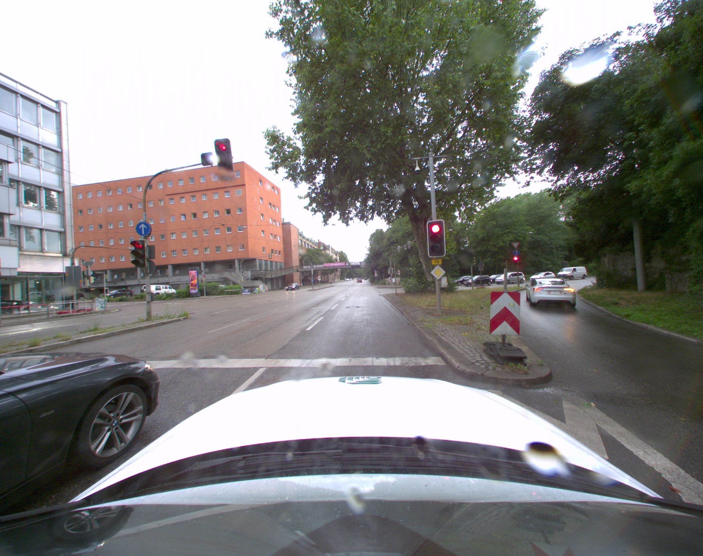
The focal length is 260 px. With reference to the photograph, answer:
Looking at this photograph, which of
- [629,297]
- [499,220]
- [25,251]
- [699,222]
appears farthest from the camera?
[499,220]

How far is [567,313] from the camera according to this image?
35.7ft

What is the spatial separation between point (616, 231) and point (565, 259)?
173 ft

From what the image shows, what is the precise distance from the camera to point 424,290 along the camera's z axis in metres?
21.7

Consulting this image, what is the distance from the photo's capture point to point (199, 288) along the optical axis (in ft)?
144

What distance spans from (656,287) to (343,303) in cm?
1855

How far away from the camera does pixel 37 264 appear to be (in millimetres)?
21142

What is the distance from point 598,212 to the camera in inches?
628

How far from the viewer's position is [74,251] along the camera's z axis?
77.3 feet

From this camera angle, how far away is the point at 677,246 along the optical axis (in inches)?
539

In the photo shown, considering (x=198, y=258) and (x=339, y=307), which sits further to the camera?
(x=198, y=258)

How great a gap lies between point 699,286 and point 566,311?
12.7ft

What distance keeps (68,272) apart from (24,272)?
519 cm

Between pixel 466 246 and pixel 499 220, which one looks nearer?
pixel 499 220

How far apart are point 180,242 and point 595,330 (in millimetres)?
69769

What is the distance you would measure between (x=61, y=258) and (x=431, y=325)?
104 ft

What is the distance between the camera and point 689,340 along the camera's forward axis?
21.6 feet

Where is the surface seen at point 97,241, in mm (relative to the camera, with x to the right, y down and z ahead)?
(-61697, -8210, 62698)

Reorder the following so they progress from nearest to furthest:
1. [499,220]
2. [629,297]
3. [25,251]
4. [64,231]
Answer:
1. [629,297]
2. [25,251]
3. [64,231]
4. [499,220]

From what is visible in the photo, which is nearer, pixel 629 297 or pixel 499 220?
pixel 629 297

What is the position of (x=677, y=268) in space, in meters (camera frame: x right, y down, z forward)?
(16.65, -0.39, 13.64)

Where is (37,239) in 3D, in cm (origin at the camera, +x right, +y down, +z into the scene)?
(-2674, -307, 2208)

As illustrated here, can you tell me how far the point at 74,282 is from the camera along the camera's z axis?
1890cm
